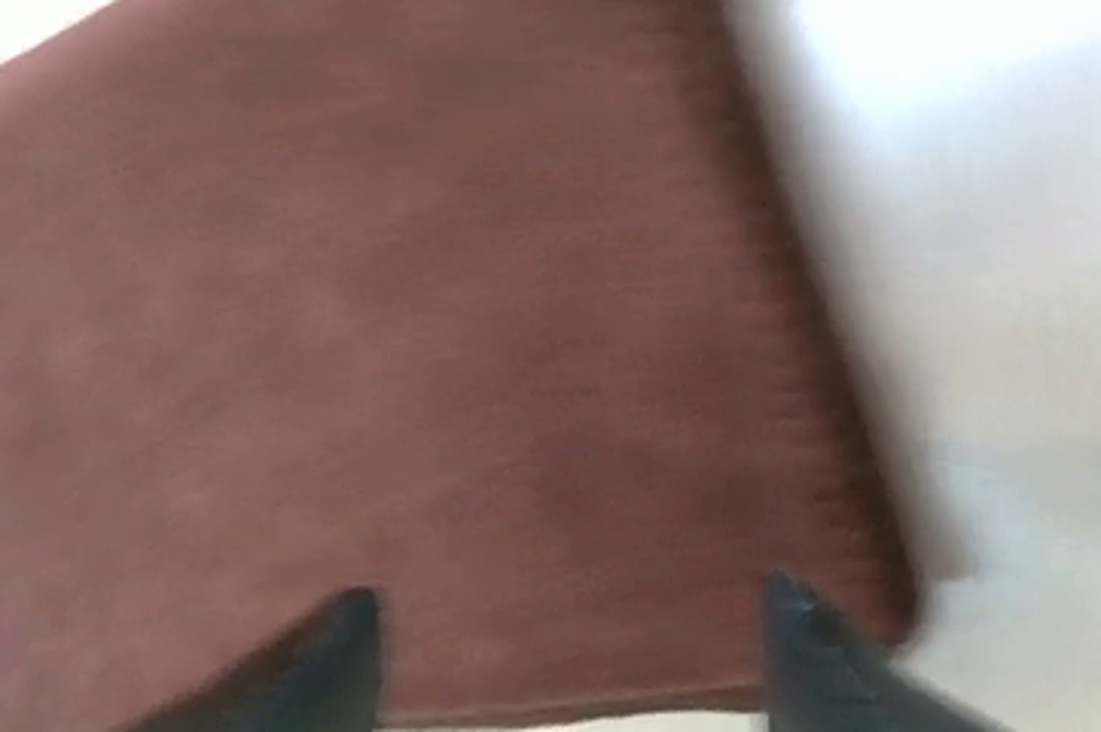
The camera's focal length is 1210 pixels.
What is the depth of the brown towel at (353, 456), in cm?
24.2
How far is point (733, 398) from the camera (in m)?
0.20
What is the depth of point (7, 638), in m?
0.32
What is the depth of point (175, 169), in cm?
24.4
